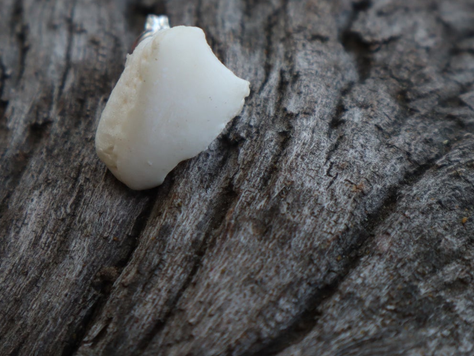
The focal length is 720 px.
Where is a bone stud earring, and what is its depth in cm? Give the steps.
Position in the image: (166, 103)
Edges: (121, 180), (203, 32)
Size in pixels = √((203 − 121)² + (180 − 32)²) = 169 px
Physical size ≈ 1.4 cm
Distance = focal length × physical size ÷ size in pixels = 720 × 1.4 ÷ 169 = 6.0 cm
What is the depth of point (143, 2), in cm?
8.0
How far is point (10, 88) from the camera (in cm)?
7.1
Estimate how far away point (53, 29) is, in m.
0.076
